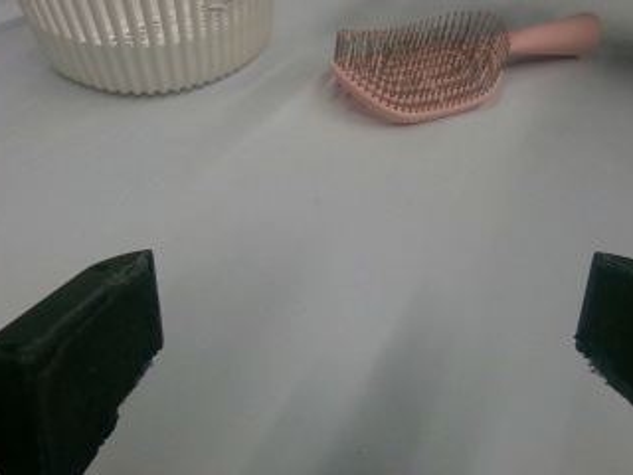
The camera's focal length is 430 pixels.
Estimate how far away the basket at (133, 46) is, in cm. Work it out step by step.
Physical size: about 12.3 cm
Edges: (42, 47), (262, 47)
Apparent size = 262 - 42 = 220 px
Distance from the camera = focal length * physical size / apparent size = 430 * 12.3 / 220 = 24.0 cm
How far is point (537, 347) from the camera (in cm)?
17.2
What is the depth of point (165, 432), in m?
0.138
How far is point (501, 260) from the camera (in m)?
0.200
